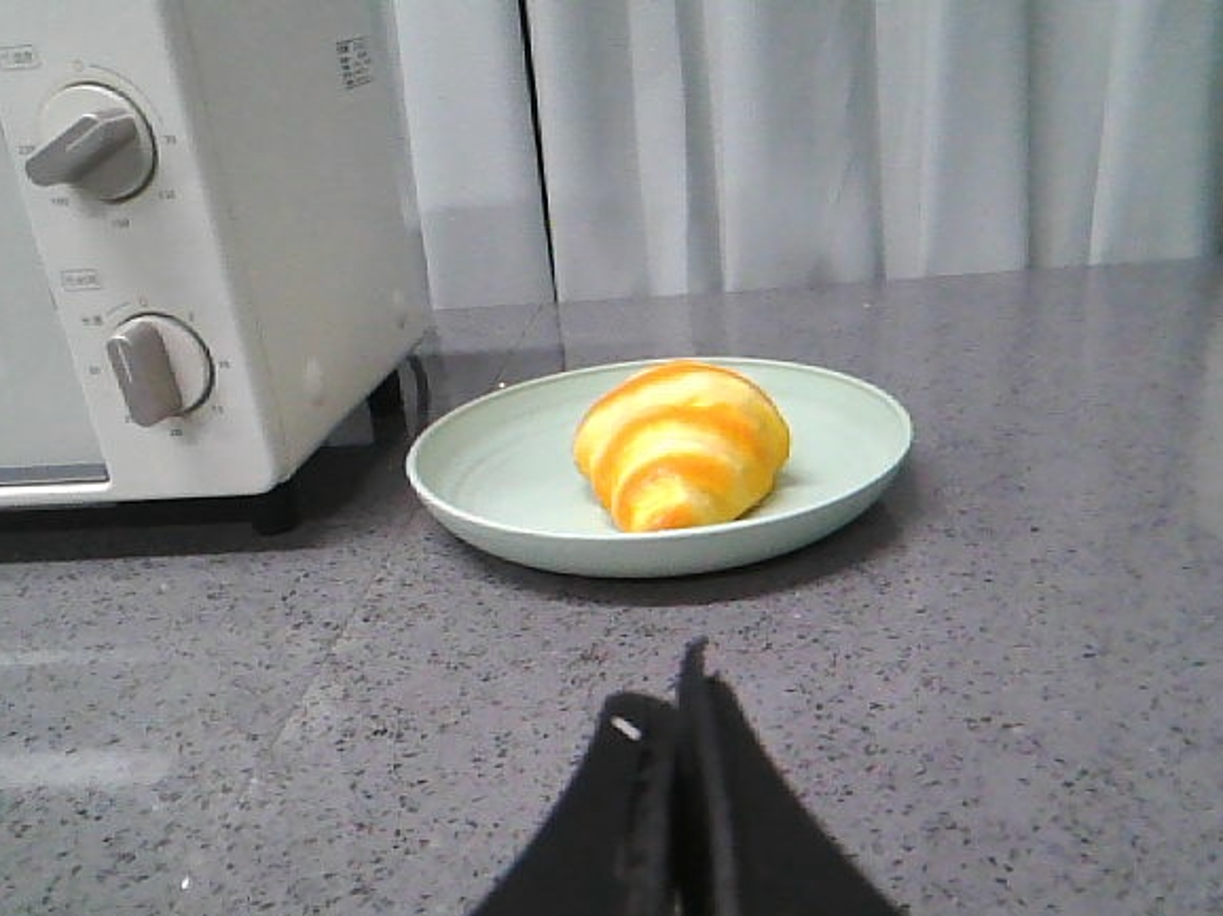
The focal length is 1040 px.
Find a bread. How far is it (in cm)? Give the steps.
Pixel: (684, 445)
Edges: (601, 503), (764, 393)
Span in the image = √((764 - 601)² + (503 - 393)²) = 197 px
Real span ≈ 7.5 cm
Depth = focal length · real span / span in the image = 1040 · 7.5 / 197 = 39.6 cm
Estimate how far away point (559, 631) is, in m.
0.331
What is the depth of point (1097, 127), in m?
0.700
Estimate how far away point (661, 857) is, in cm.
8.6
